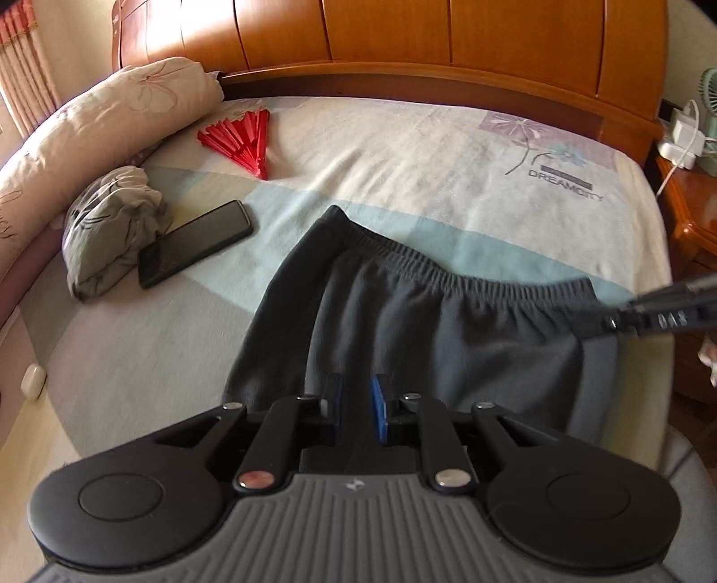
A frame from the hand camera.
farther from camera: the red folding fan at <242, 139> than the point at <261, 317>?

Yes

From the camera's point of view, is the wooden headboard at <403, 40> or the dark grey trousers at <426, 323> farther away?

wooden headboard

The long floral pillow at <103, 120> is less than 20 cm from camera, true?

No

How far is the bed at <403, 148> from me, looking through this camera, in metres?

0.428

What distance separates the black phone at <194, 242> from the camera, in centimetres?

37.7

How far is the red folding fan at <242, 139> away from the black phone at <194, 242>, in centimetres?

23.8

